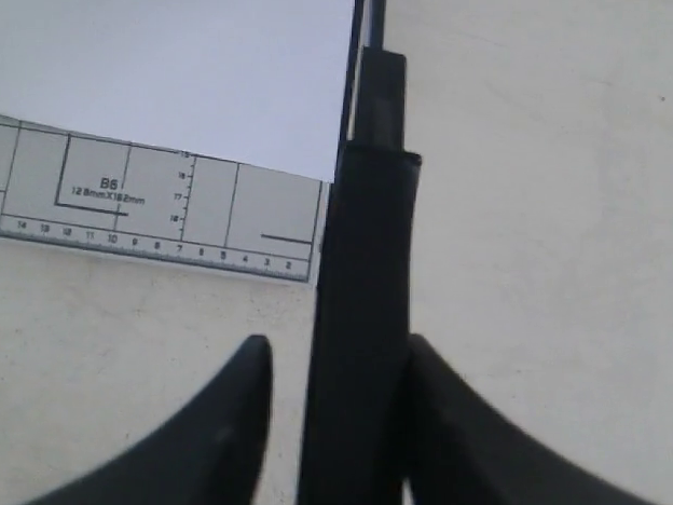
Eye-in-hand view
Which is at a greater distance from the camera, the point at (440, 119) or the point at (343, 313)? The point at (440, 119).
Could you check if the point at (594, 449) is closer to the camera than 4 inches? Yes.
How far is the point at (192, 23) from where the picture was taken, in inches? 9.7 inches.
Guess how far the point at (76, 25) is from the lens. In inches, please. 9.6 inches.
